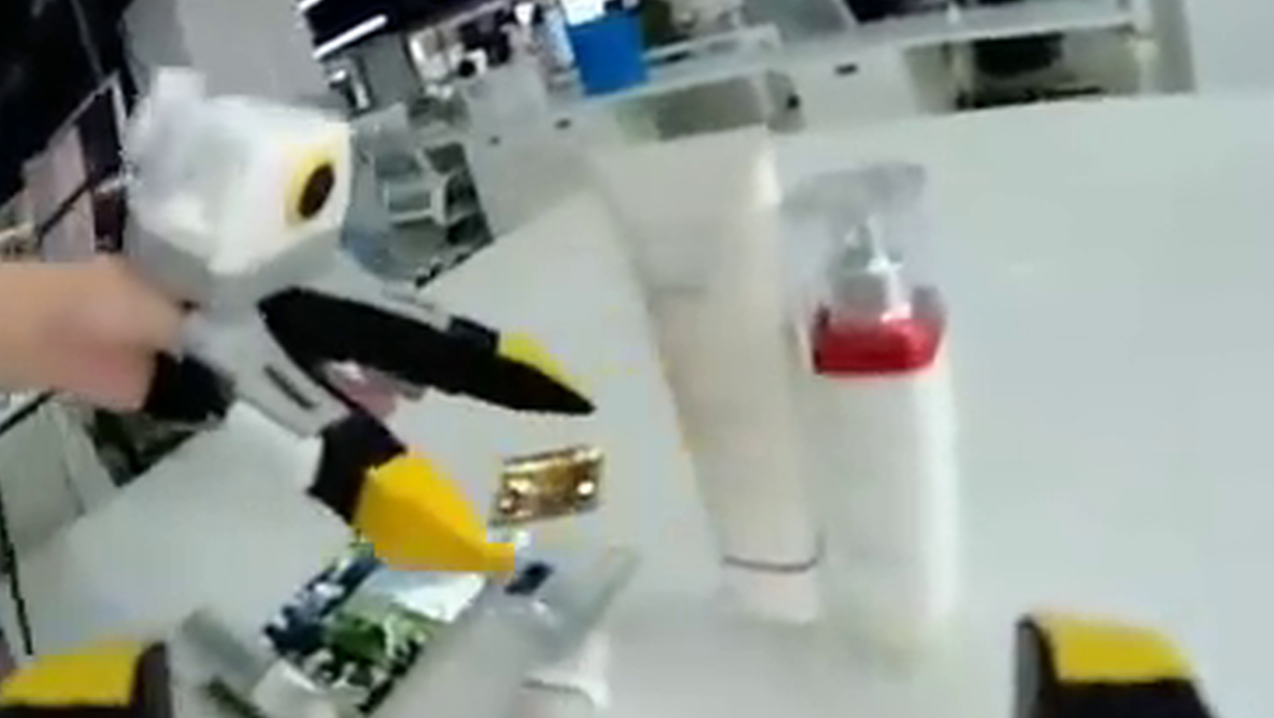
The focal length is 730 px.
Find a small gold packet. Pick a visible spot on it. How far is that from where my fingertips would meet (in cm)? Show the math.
Where the fingertips would meet: pixel (651, 613), depth ≈ 12.8 cm
Small gold packet: pixel (540, 485), depth ≈ 41.7 cm
Ahead = object depth - fingertip depth = 41.7 - 12.8 = 28.9 cm
Right of the fingertips ≈ -4.0 cm
Down from the fingertips ≈ 4.4 cm
Straight-line distance = sqrt(ahead^2 + right^2 + down^2) = sqrt(28.9^2 + (-4.0)^2 + 4.4^2) = 29.5 cm
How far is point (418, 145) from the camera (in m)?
3.535
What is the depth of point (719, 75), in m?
2.713
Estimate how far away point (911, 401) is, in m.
0.188
